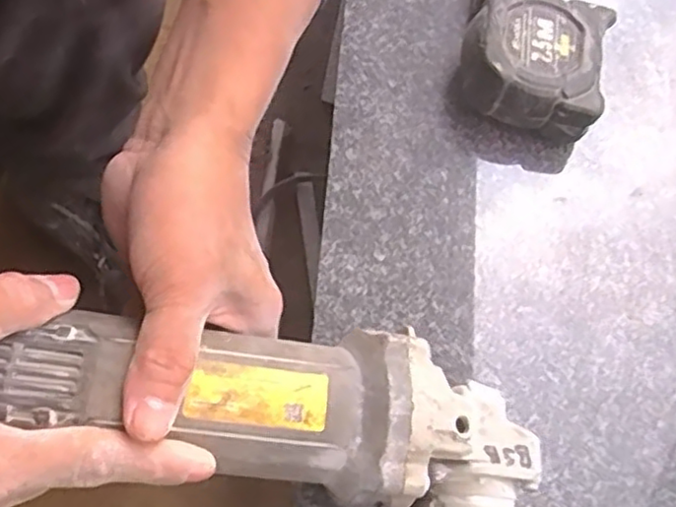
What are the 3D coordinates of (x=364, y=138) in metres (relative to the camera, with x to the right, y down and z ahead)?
(0.016, -0.070, 0.404)

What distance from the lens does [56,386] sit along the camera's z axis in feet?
0.818

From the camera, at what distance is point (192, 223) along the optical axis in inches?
10.05

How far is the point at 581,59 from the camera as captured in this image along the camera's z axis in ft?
1.255

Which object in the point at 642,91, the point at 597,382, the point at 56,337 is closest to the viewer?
the point at 56,337

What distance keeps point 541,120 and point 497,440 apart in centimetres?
18.9

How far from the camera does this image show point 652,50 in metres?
0.437

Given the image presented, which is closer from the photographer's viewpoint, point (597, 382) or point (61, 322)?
point (61, 322)

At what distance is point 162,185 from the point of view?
0.256m

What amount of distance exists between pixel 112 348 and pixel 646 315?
0.278 meters

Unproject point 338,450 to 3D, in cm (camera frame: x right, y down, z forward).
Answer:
(0.0, 7.8, 26.8)

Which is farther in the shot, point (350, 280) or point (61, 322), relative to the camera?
point (350, 280)

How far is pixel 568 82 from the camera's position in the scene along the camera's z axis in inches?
14.77

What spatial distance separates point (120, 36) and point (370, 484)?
21.2 cm

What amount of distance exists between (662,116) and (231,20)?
282mm

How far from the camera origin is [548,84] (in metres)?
0.372

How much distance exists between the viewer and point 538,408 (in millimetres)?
348

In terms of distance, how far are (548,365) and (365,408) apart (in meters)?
0.130

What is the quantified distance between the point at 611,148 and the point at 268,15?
0.762 feet

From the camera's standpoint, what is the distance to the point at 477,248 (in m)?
0.379

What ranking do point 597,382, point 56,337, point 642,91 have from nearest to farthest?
point 56,337 < point 597,382 < point 642,91

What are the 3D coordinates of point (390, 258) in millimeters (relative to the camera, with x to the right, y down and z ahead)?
(29, 2, 374)

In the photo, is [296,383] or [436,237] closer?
[296,383]
